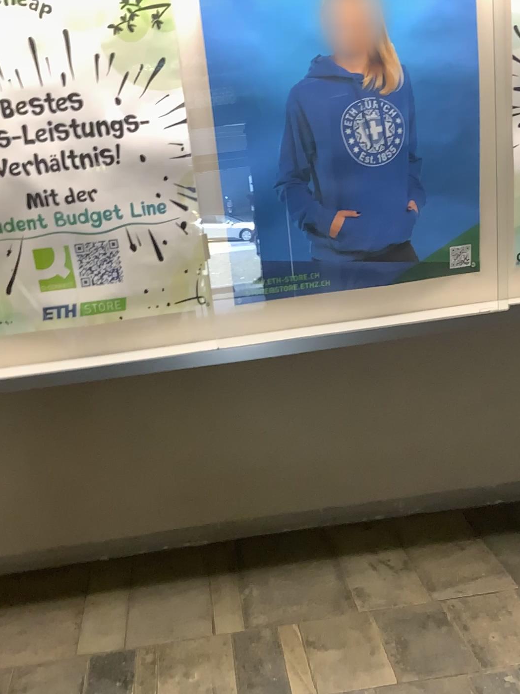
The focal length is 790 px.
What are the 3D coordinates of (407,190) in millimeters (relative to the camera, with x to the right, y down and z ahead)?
(481, -509, 2632)

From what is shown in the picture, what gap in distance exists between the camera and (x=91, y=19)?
2392 millimetres

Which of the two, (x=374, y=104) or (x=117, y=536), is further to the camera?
(x=117, y=536)

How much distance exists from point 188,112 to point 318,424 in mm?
1153

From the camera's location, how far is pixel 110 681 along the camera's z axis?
2225mm

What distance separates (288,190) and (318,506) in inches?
45.7

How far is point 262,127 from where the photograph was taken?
2528mm

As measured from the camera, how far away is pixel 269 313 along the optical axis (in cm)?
269

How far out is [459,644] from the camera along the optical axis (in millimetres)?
2222

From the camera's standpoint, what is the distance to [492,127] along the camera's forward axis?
261 centimetres

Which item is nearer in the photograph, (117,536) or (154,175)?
(154,175)

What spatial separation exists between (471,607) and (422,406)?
2.50ft

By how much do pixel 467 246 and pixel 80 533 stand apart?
1700mm

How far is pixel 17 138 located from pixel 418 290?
4.56 ft

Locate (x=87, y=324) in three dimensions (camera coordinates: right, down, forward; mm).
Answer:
(-573, -75, 2640)

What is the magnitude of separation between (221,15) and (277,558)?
1.78 m

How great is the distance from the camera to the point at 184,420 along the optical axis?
2803mm

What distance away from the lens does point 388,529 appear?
2899mm

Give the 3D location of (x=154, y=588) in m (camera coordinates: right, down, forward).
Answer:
(-0.36, 0.82, 2.67)

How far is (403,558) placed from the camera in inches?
106
